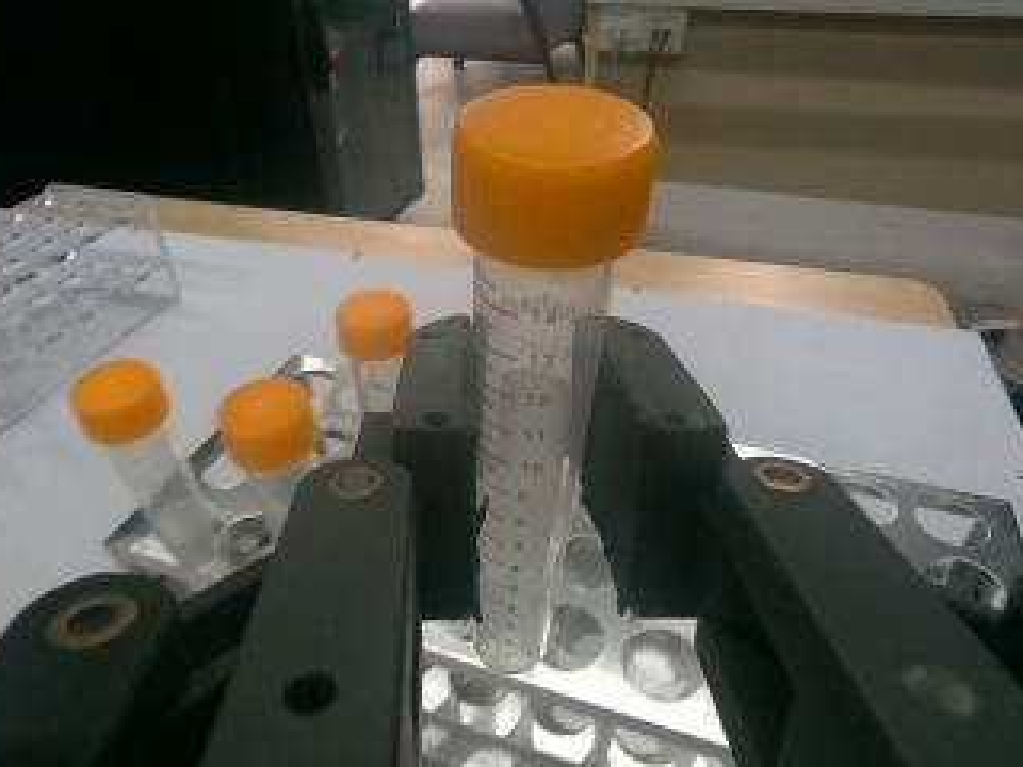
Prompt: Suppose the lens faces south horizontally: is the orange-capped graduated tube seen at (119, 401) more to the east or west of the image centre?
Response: east

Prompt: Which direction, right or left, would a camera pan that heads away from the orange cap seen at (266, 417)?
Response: right

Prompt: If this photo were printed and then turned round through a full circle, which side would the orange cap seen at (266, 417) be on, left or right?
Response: left

